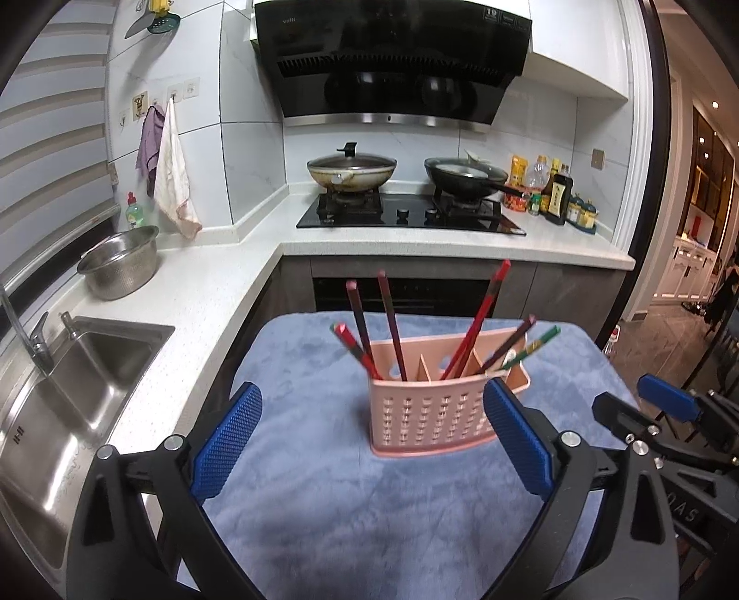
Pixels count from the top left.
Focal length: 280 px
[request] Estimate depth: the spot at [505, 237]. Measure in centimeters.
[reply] 82.6 centimeters.
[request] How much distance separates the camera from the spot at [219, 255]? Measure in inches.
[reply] 27.4 inches.
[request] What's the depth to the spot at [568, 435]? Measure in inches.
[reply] 2.5 inches.
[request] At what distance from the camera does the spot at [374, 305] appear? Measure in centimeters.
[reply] 89.2 centimeters.
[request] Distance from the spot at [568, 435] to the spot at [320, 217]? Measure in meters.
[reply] 0.924 meters.
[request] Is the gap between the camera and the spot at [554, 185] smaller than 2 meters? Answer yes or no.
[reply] Yes.
